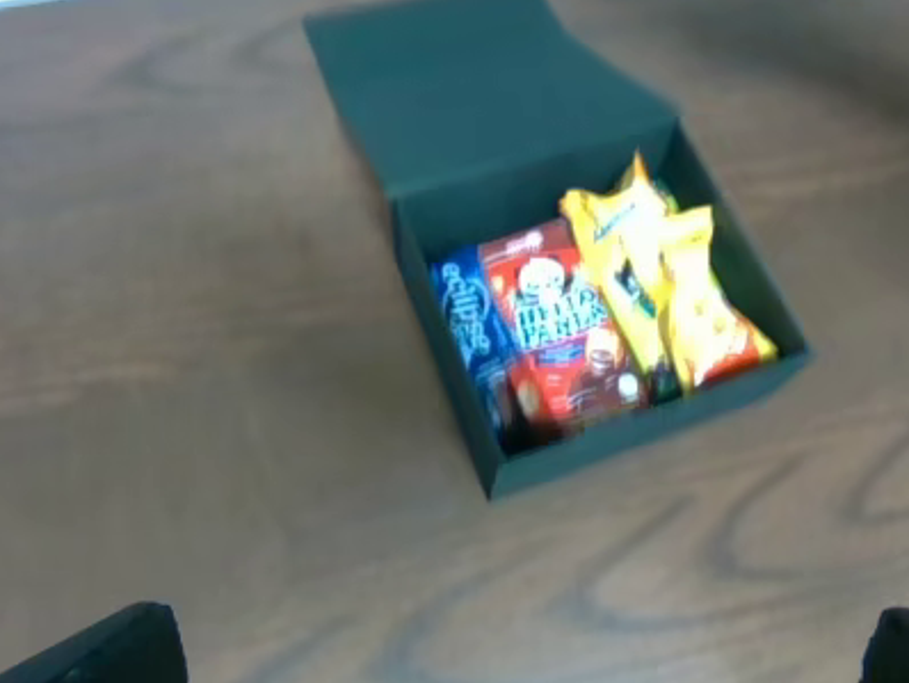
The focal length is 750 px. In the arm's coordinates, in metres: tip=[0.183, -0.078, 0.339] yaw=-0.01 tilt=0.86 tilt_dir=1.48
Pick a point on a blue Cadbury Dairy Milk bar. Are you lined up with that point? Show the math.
Blue Cadbury Dairy Milk bar: pixel (457, 279)
Spot straight below the gripper: (456, 680)
Error right in the picture ~ -0.009 m
Error up in the picture ~ 0.227 m
Picture right, in the arm's axes = (cos(yaw), sin(yaw)) = (cos(-0.01), sin(-0.01)) = (1.000, -0.010)
Picture up, in the arm's axes = (-sin(yaw), cos(yaw)) = (0.010, 1.000)
Move = error right * picture right + error up * picture up = -0.009 * (1.000, -0.010) + 0.227 * (0.010, 1.000) = (-0.007, 0.227) m
New position = tip + move = (0.183, -0.078) + (-0.007, 0.227) = (0.176, 0.149) m
Distance to move = sqrt((-0.007)**2 + 0.227**2) = 0.227 m
Lined up (within 0.02 m)? 0.227 >= 0.02, so no
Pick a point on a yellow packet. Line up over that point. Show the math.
Yellow packet: pixel (718, 346)
Spot straight below the gripper: (456, 680)
Error right in the picture ~ 0.148 m
Error up in the picture ~ 0.187 m
Picture right, in the arm's axes = (cos(yaw), sin(yaw)) = (cos(-0.01), sin(-0.01)) = (1.000, -0.010)
Picture up, in the arm's axes = (-sin(yaw), cos(yaw)) = (0.010, 1.000)
Move = error right * picture right + error up * picture up = 0.148 * (1.000, -0.010) + 0.187 * (0.010, 1.000) = (0.150, 0.186) m
New position = tip + move = (0.183, -0.078) + (0.150, 0.186) = (0.333, 0.108) m
Distance to move = sqrt(0.150**2 + 0.186**2) = 0.239 m
Already lined up (within 0.02 m)? 0.239 >= 0.02, so no
